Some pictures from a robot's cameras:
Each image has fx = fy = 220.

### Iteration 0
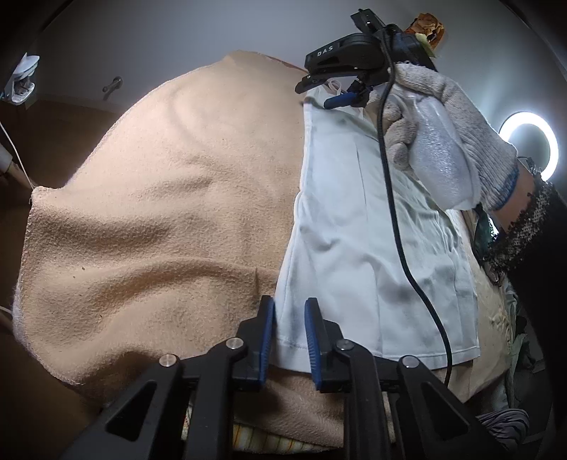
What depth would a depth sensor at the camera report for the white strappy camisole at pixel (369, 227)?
19.0 cm
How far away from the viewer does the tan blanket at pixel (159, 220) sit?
11.1 cm
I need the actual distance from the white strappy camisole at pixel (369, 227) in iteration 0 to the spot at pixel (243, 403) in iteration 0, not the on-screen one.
17.2 cm

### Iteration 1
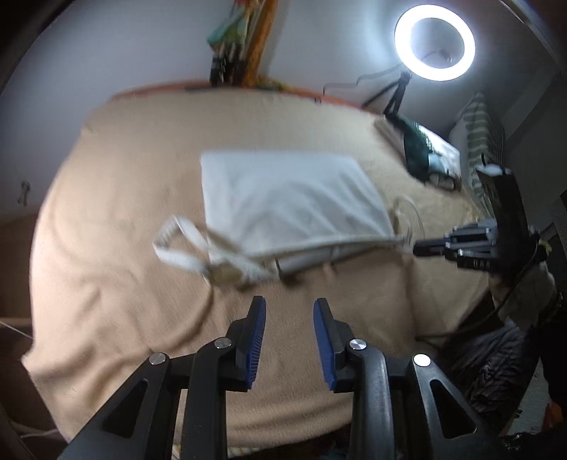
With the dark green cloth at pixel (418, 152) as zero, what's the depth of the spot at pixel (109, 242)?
-24.3 cm
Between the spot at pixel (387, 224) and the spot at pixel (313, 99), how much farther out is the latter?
18.7 cm

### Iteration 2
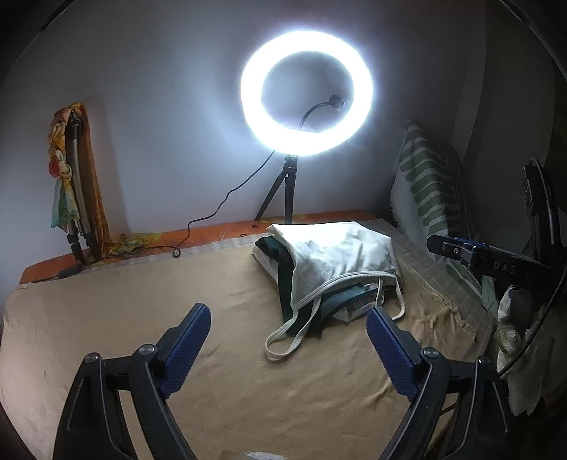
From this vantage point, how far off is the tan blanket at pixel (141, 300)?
30.1 cm
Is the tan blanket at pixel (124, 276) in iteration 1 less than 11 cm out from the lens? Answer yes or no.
no
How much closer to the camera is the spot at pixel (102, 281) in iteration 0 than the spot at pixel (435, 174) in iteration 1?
33.7 cm
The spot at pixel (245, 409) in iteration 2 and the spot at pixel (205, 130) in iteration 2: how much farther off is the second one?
18.5 cm
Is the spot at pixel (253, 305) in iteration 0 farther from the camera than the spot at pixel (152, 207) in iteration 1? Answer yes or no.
no
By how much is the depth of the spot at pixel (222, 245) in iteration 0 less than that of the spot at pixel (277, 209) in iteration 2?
47.3 cm
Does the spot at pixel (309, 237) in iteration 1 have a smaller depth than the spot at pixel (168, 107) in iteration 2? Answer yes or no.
yes
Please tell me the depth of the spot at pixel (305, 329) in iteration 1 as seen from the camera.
18.6 cm
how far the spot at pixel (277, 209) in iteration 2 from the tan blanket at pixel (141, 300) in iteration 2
41.6 cm
